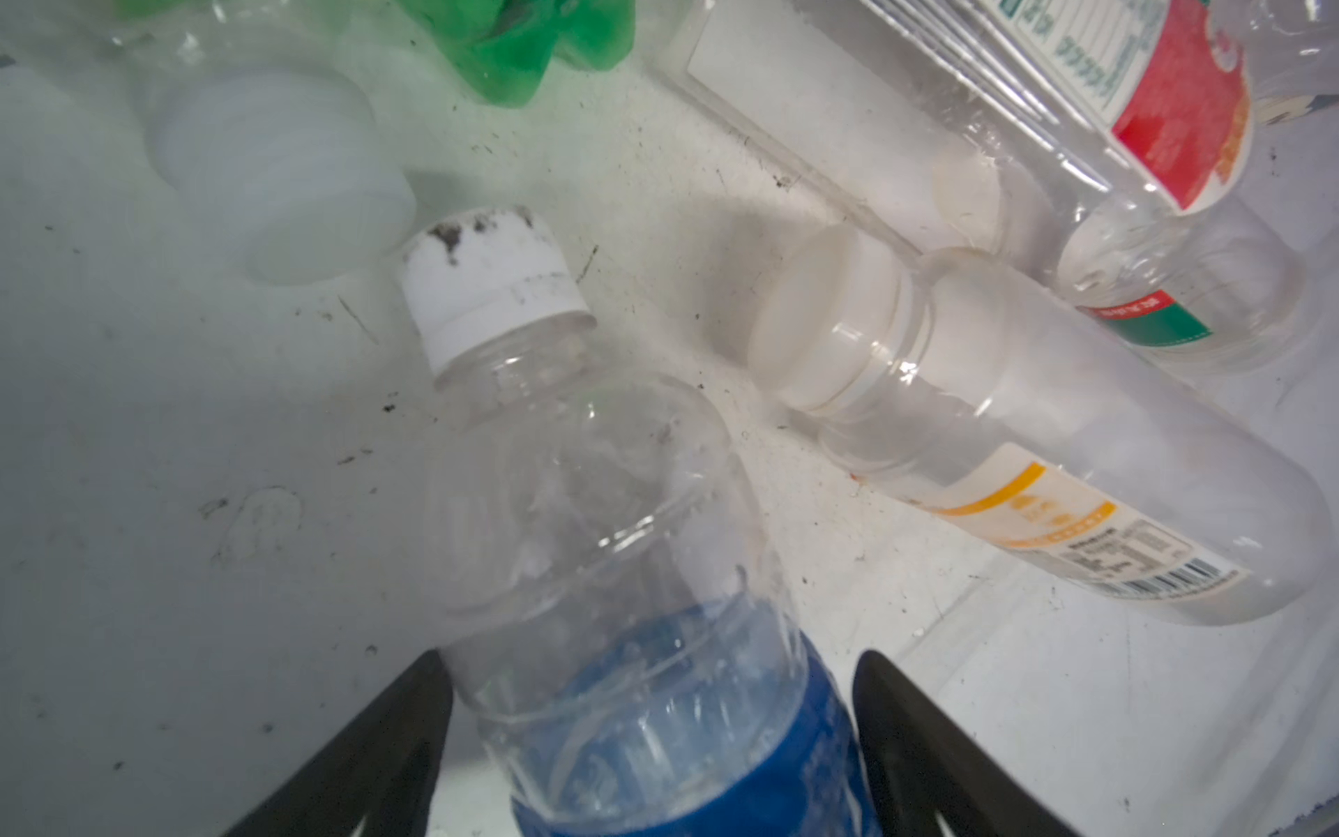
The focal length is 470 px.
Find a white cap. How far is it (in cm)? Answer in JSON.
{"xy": [490, 280], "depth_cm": 7.8}
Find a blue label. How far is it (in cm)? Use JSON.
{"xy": [802, 794], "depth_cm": 7.0}
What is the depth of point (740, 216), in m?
0.135
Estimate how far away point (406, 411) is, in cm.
11.1
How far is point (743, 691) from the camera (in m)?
0.074
